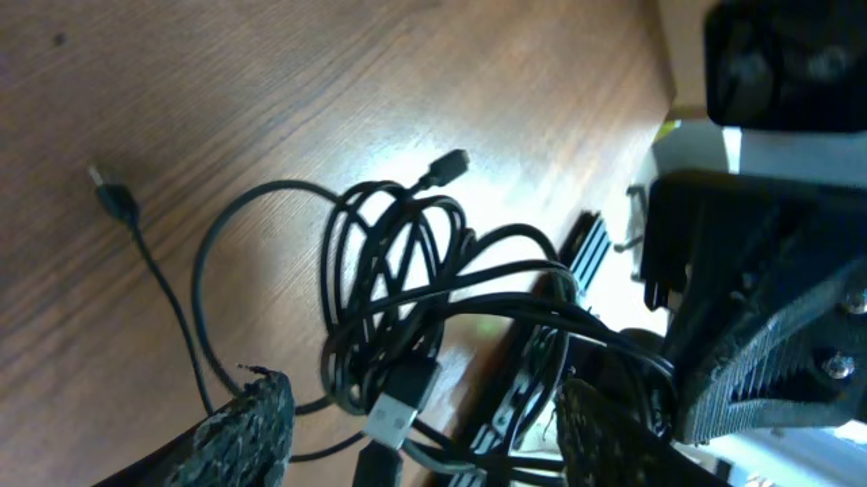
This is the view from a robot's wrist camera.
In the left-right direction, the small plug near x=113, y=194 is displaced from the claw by 17.1 cm to the left.
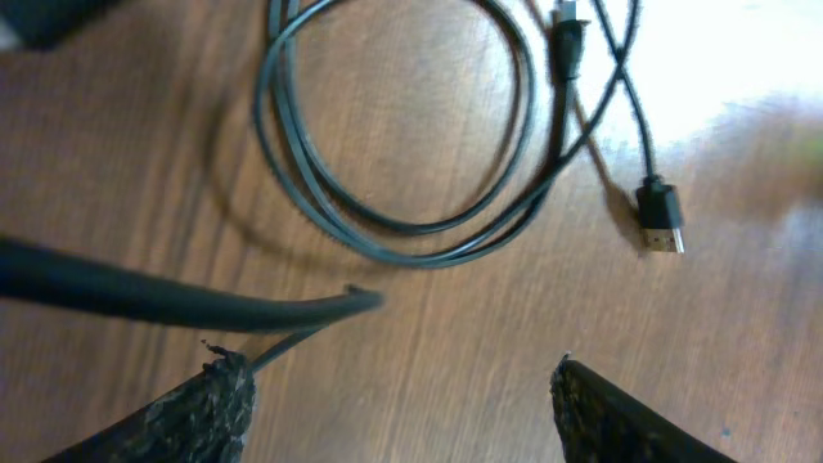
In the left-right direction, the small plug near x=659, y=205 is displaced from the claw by 9.9 cm to the right.
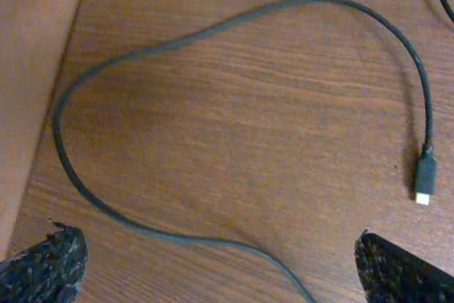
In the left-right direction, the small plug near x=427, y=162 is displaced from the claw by 13.6 cm to the right.
